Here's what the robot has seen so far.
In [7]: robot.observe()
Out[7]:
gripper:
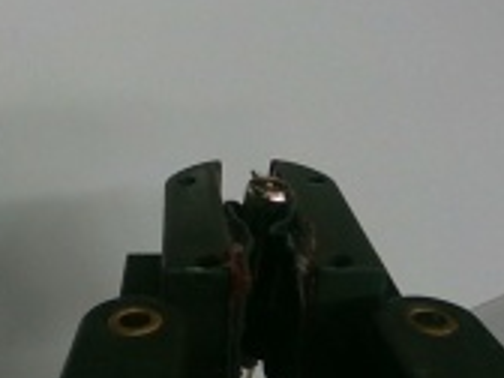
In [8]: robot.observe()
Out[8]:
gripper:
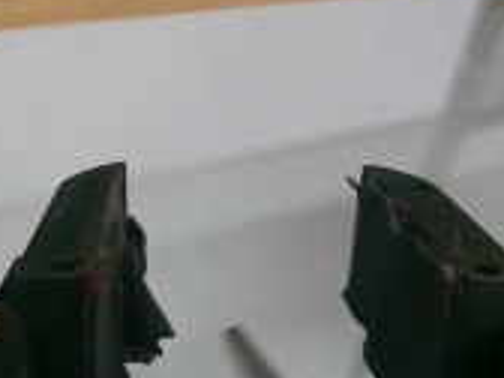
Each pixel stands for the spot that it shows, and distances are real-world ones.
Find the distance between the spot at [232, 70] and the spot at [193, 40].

33 millimetres

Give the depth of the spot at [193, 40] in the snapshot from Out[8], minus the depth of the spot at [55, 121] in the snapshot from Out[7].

225 millimetres

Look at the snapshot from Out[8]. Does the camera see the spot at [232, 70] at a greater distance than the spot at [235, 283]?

yes

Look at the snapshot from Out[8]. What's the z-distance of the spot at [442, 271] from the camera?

80 millimetres

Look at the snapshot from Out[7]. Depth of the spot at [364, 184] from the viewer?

198 millimetres

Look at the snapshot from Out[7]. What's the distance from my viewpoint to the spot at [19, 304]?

125 millimetres

